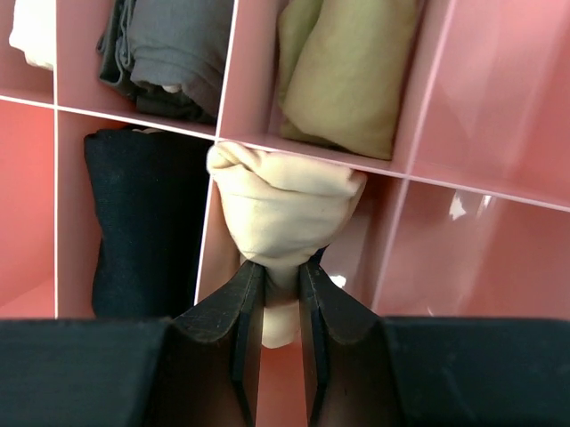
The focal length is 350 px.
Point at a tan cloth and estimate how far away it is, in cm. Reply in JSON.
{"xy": [343, 89], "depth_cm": 13.2}
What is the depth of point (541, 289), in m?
0.122
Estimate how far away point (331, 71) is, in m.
0.131
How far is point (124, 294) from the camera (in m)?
0.136
